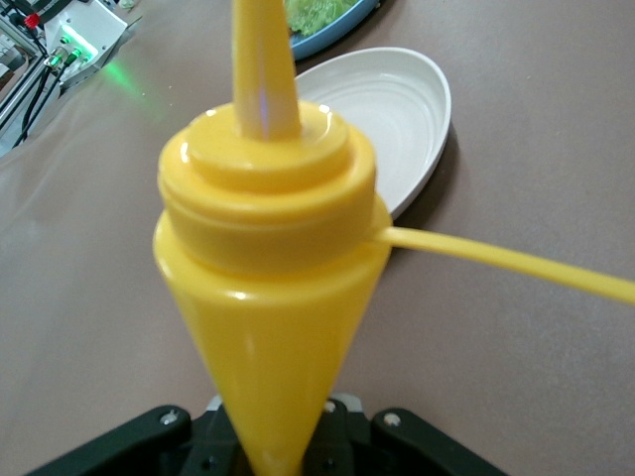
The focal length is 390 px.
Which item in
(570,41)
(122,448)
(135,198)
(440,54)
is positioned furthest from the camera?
(135,198)

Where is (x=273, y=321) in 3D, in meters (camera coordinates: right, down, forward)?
(-0.009, 0.015, 0.071)

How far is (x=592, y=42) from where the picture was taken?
0.233m

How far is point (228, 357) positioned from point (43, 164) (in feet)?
2.593

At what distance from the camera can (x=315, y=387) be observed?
88 mm

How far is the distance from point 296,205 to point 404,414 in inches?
3.04

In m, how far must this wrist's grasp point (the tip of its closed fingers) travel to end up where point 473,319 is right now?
0.088

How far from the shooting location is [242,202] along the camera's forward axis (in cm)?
6.5

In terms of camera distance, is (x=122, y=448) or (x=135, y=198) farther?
(x=135, y=198)

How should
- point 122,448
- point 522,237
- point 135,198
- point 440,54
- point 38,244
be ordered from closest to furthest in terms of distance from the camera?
point 122,448, point 522,237, point 440,54, point 135,198, point 38,244

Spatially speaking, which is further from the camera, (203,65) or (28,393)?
(203,65)

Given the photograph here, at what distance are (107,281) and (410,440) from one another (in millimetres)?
350

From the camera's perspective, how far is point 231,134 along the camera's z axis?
72mm

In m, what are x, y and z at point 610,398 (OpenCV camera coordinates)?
(0.109, 0.060, 0.143)

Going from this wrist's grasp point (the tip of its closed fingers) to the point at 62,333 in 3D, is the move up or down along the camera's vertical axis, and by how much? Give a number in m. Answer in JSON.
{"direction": "down", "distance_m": 0.029}

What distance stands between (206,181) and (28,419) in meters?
0.366

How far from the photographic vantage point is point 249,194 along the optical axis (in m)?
0.066

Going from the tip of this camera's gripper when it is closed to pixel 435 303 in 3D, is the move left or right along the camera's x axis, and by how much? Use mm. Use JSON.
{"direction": "right", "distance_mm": 69}

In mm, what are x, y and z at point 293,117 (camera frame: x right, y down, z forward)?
(-5, -23, 71)

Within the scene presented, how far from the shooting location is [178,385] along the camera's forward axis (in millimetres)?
253

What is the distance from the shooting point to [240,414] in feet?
0.302

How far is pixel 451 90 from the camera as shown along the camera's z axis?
0.272 m

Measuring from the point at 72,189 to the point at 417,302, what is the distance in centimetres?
53.9

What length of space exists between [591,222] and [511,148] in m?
0.065

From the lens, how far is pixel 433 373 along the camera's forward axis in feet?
0.585

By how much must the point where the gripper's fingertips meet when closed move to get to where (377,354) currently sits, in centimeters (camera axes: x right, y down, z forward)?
(4.0, -0.1, 3.3)

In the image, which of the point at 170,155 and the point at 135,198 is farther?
the point at 135,198
